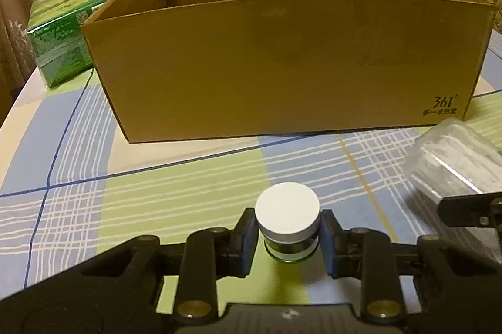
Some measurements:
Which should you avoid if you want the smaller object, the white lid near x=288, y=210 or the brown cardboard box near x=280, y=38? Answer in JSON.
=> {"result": "the brown cardboard box"}
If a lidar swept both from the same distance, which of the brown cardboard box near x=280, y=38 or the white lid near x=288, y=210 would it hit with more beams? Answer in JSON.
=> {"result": "the brown cardboard box"}
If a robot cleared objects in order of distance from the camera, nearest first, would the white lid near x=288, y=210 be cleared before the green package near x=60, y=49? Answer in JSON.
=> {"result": "yes"}
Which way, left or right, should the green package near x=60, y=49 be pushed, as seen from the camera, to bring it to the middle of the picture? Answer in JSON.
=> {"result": "right"}
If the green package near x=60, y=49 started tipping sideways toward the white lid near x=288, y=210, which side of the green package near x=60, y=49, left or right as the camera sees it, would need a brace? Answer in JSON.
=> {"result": "right"}
